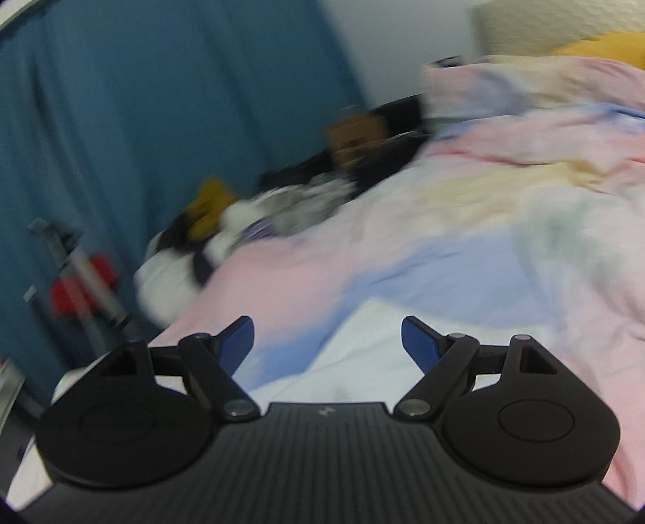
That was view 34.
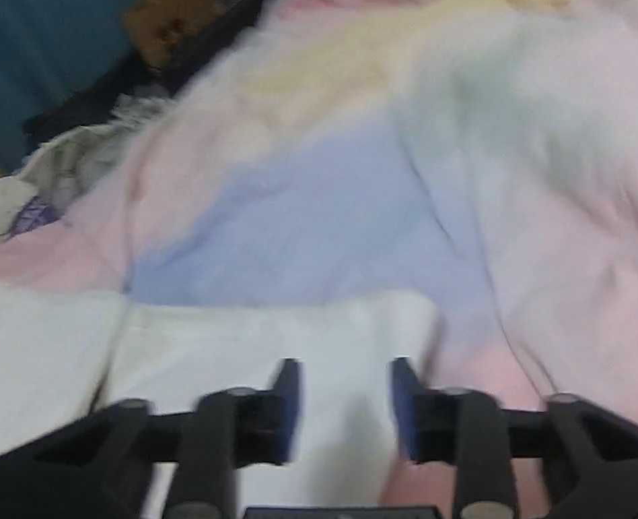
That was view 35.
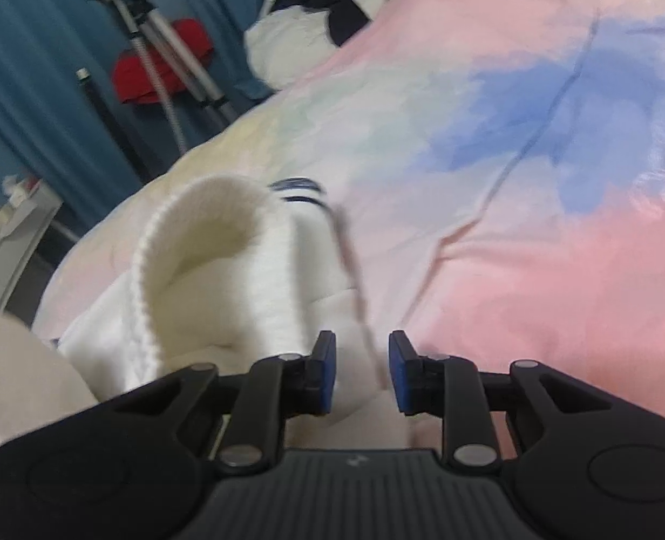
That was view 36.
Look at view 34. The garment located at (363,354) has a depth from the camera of 0.31 m.
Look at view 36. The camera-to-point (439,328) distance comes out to 0.20 m.
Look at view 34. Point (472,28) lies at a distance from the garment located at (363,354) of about 1.47 m.
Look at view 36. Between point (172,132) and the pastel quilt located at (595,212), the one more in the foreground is the pastel quilt located at (595,212).
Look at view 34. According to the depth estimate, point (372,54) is 1.52 m from the camera.
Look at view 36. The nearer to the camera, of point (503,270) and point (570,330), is point (570,330).
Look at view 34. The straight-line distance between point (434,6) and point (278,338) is 1.57 m.
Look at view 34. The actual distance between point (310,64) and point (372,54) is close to 0.39 m.
